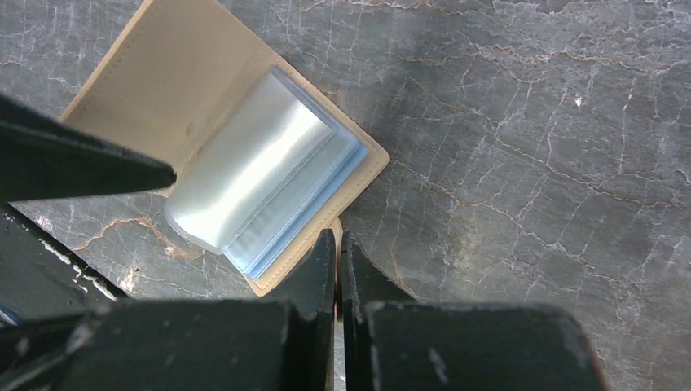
Need depth of the point at column 647, row 173 from the camera. [m] -> Estimated at 0.16 meters.
Need depth of the worktop at column 530, row 163 from the camera. [m] -> Estimated at 0.17 meters.
Need depth of the point at column 118, row 200 from the camera. [m] -> Estimated at 0.22 meters.
Need depth of the point at column 134, row 199 from the camera. [m] -> Estimated at 0.22 meters.
Need depth of the point at column 631, row 299 from the camera. [m] -> Estimated at 0.16 meters.
Need depth of the point at column 97, row 107 from the camera. [m] -> Estimated at 0.14 meters.
